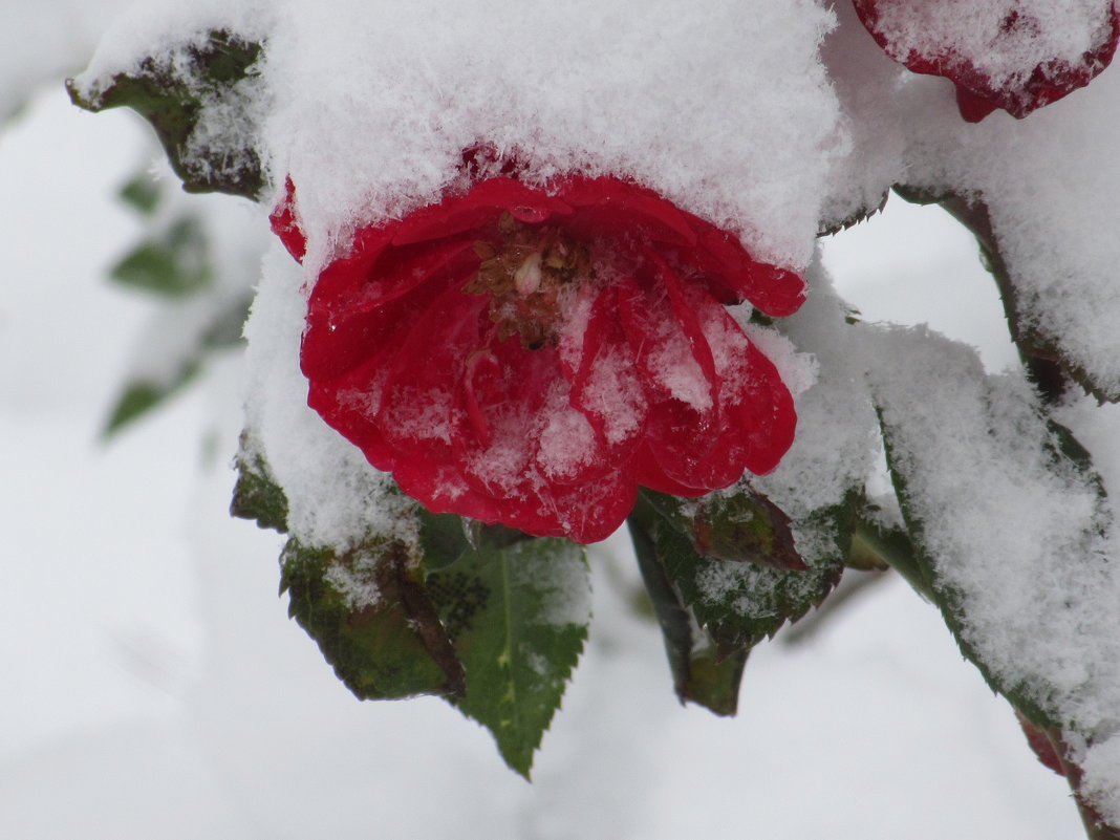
### To pick up the green leaf near column 956, row 597, how wide is it across (cm)?
3.0 cm

### Is the green leaf near column 956, row 597 nearer to the camera than the snow-covered leaf near column 515, row 634, or the other way round?
The green leaf

### how wide would u say the snow-covered leaf near column 515, row 634 is
Report lengths in cm.
2.4 cm

### To pick up the rose center, how wide is it across (cm)?
1.6 cm

